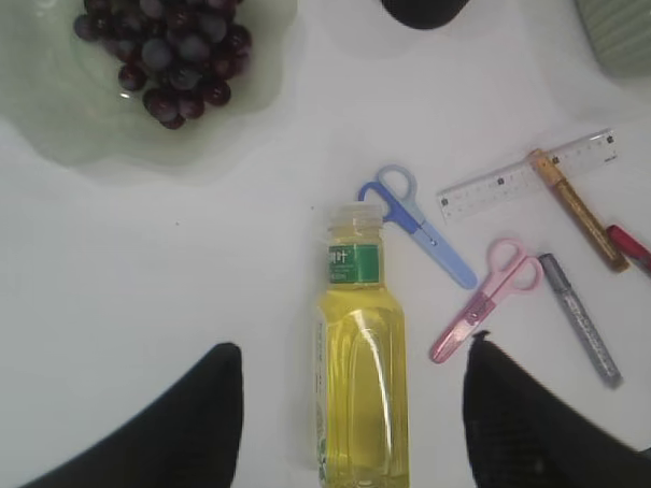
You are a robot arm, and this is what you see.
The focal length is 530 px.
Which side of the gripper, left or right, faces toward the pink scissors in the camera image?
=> Right
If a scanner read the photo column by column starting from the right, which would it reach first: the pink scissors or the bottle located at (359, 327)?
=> The pink scissors
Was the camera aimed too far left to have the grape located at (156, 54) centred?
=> No
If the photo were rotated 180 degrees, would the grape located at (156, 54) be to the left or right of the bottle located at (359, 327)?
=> Right
